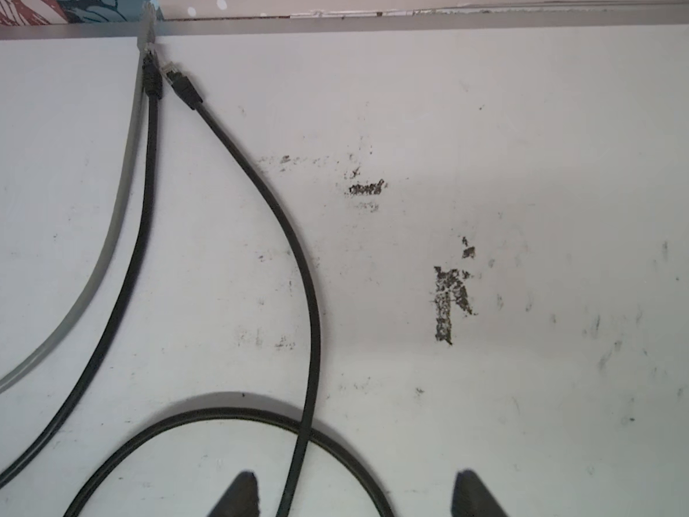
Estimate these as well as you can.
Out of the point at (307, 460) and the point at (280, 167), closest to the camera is the point at (307, 460).
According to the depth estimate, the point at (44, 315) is 0.251 m from the camera.
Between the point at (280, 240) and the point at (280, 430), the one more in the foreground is the point at (280, 430).
